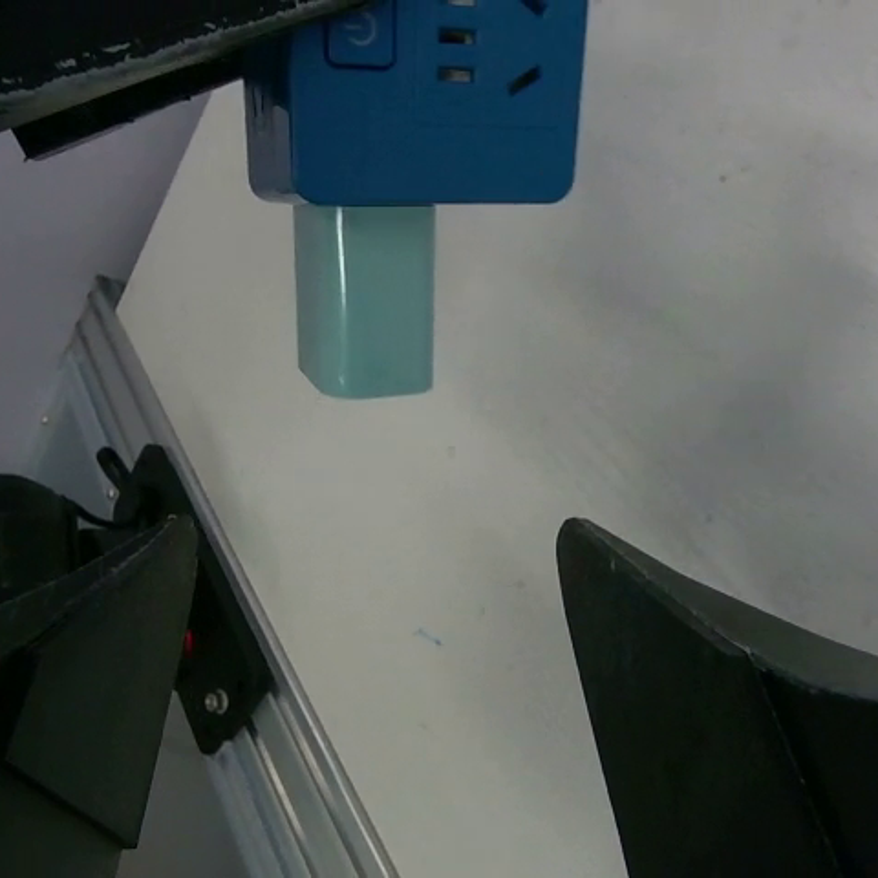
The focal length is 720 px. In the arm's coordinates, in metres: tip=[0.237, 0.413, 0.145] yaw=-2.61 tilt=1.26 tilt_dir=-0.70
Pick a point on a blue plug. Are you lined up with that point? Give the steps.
Blue plug: pixel (414, 105)
Spot straight below the gripper: (662, 568)
Offset right in the image ≈ 0.032 m, after correcting for the viewing angle (in raw pixels, the point is left of the landing spot)
Offset up in the image ≈ 0.074 m
Image right, in the arm's axes = (cos(yaw), sin(yaw)) = (cos(-2.61), sin(-2.61)) = (-0.862, -0.507)
Image up, in the arm's axes = (-sin(yaw), cos(yaw)) = (0.507, -0.862)
Move = offset right × image right + offset up × image up = 0.032 × (-0.862, -0.507) + 0.074 × (0.507, -0.862) = (0.010, -0.080) m
Goal = tip + move = (0.237, 0.413) + (0.010, -0.080) = (0.247, 0.333) m
Distance to move = √(0.010² + (-0.080)²) = 0.081 m
Lined up (within 0.02 m)? 0.081 ≥ 0.02, so no
